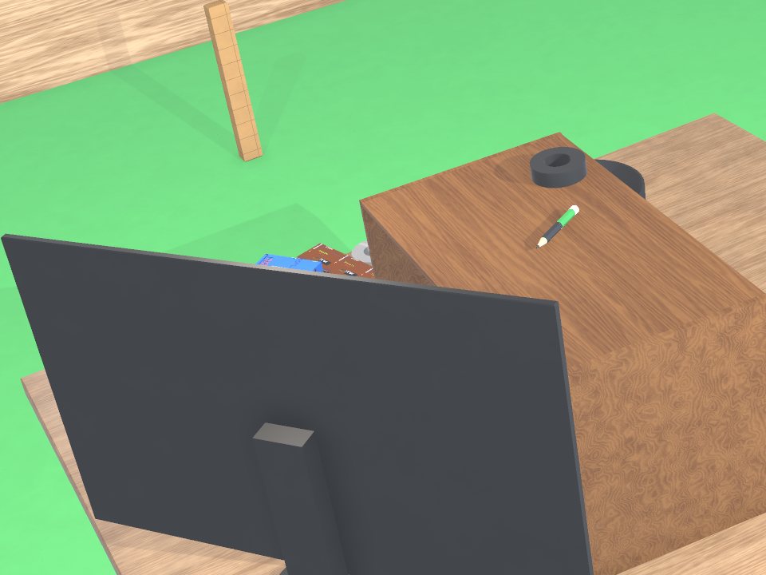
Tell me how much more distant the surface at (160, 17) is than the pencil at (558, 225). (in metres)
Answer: 3.44 meters
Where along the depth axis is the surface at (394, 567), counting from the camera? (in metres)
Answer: 1.58 meters
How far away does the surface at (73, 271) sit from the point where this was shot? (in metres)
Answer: 1.56 meters
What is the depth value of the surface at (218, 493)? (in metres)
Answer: 1.65 meters
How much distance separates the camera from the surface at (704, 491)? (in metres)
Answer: 1.69 meters
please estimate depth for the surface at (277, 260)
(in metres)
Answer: 2.28 meters
